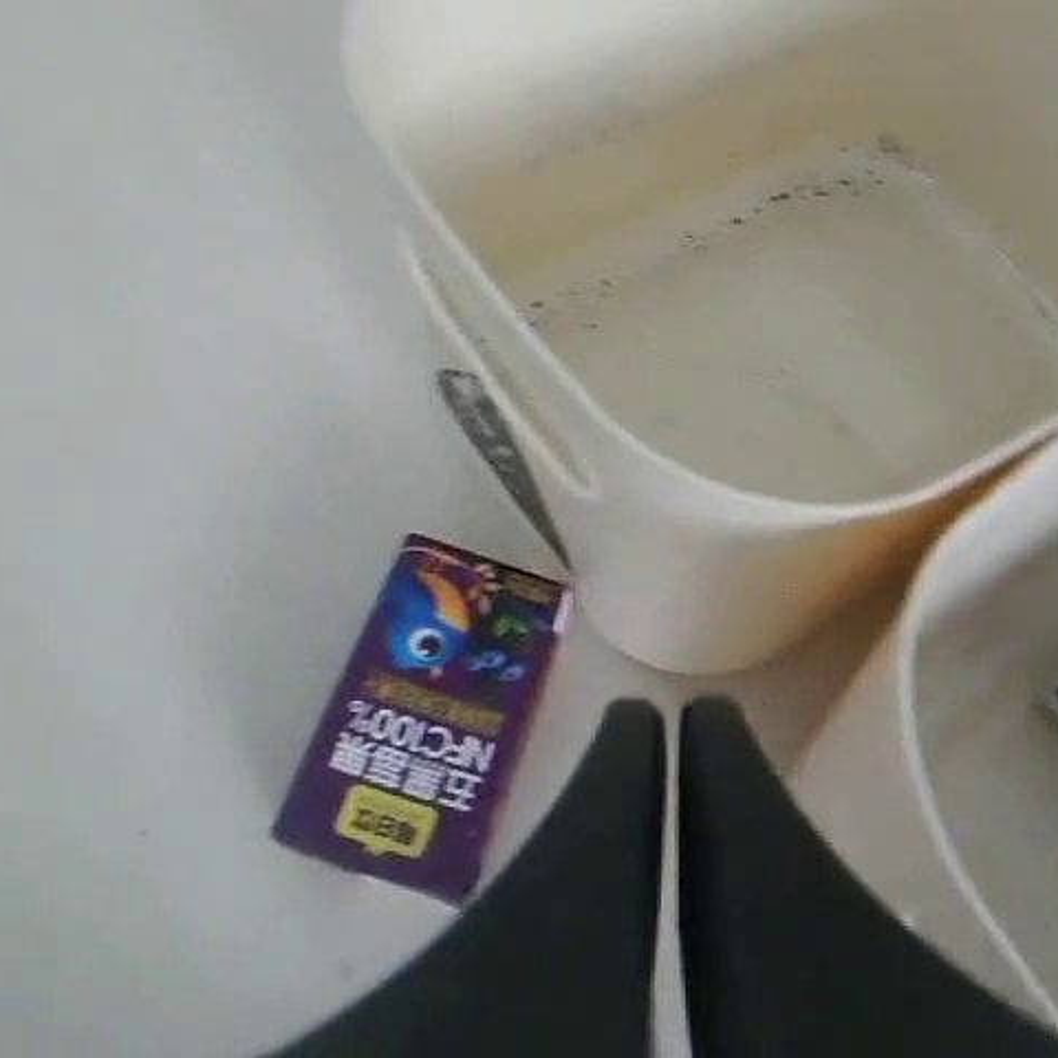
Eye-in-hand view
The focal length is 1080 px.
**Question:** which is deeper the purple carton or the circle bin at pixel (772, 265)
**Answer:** the circle bin

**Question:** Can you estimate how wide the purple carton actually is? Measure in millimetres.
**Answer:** about 50 mm

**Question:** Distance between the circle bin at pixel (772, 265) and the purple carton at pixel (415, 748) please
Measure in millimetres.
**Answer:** about 221 mm

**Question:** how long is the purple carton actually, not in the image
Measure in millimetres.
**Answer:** about 85 mm

